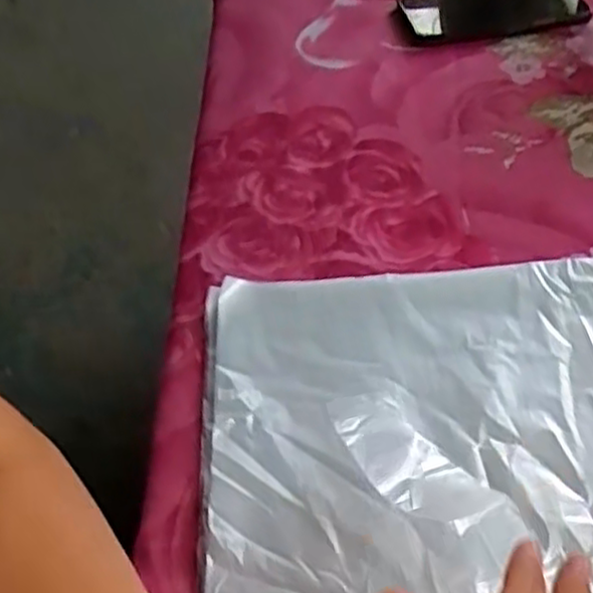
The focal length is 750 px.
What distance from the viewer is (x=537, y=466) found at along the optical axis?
388mm

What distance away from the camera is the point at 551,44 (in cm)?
60.7

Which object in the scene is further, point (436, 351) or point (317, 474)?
point (436, 351)

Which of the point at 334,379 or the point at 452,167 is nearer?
the point at 334,379

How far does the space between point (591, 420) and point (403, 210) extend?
19.3 centimetres

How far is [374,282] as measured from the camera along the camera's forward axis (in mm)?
474

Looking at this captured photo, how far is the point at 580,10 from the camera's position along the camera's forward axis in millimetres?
617

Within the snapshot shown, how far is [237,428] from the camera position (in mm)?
417

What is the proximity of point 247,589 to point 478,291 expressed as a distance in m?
0.219

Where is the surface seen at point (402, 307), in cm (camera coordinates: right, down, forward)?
(6.5, 0.6, 45.5)

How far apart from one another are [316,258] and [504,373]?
0.144 metres

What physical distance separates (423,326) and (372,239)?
83mm

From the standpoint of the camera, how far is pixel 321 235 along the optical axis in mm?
508

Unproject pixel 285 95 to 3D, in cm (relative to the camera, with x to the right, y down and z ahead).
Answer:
(-0.8, -16.0, 59.8)

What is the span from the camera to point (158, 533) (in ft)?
1.267

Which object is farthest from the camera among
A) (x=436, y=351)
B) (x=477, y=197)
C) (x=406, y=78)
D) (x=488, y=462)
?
(x=406, y=78)

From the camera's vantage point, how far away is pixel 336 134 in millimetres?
566

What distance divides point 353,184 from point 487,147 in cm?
10.5

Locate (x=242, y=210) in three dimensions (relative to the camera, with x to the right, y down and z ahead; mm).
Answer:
(-38, -61, 532)

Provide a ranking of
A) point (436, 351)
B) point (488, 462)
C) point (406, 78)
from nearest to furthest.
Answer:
point (488, 462) → point (436, 351) → point (406, 78)

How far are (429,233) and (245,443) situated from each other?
0.191 meters

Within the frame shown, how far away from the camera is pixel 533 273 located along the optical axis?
46.2 cm

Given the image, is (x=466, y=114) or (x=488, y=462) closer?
(x=488, y=462)
